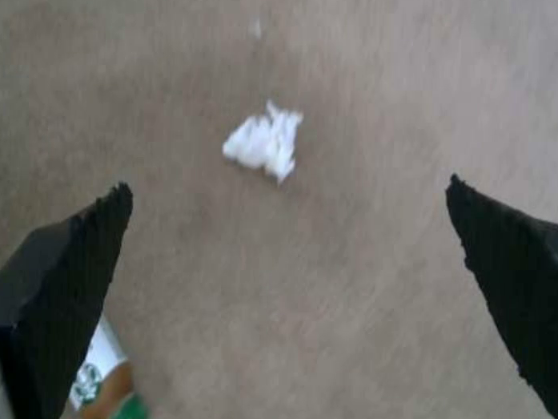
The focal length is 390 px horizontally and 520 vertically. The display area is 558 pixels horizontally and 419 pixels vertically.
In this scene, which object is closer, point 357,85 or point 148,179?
point 148,179

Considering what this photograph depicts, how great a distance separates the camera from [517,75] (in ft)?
2.049

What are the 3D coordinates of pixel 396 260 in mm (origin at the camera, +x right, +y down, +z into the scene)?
(139, 45, 467)

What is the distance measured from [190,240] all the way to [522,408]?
1.274 ft

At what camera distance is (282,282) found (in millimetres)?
430

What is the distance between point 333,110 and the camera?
52.6cm

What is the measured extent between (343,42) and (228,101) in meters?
0.195

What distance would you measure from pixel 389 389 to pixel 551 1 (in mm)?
640

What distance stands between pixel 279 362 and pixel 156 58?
0.327 m

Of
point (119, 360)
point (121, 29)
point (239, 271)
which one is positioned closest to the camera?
point (119, 360)

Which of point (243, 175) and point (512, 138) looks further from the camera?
point (512, 138)

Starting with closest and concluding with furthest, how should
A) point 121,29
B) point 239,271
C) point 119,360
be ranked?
1. point 119,360
2. point 239,271
3. point 121,29

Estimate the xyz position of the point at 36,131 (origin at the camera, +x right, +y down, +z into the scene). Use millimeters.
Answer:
(-279, -67, 429)

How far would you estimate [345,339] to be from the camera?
1.390 feet

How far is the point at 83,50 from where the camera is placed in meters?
0.482

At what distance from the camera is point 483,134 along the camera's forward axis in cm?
56.6

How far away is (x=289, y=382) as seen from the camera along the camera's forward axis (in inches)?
15.61

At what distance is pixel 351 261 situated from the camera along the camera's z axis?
45.6 centimetres

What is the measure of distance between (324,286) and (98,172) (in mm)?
273

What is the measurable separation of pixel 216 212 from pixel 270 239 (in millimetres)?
66

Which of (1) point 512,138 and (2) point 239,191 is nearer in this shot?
(2) point 239,191

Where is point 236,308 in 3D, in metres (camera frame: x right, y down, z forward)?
(-0.045, 0.079, 0.410)

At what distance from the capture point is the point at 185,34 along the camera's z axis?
1.715 ft
